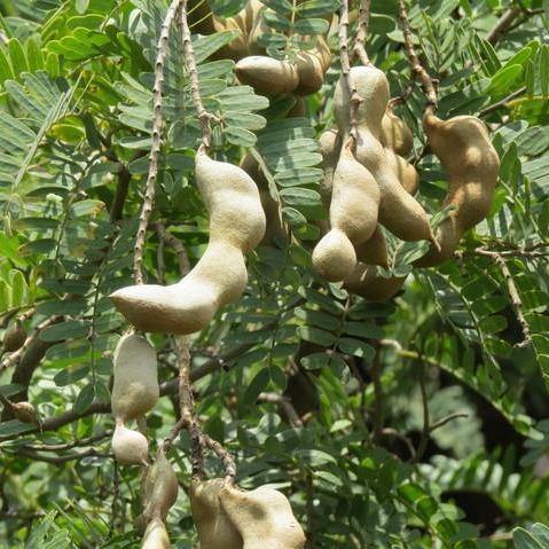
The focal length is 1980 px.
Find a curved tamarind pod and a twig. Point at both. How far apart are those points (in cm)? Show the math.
Curved tamarind pod: at (211, 266), depth ≈ 93.1 cm
Twig: at (187, 409), depth ≈ 92.4 cm
Difference across the image ≈ 6.8 cm
Depth difference = 93.1 − 92.4 = 0.7 cm
Distance = √(difference across the image² + depth difference²) = √(6.8² + 0.7²) = 6.8 cm
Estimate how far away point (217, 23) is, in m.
1.164
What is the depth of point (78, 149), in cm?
123.1
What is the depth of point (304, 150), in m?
1.110
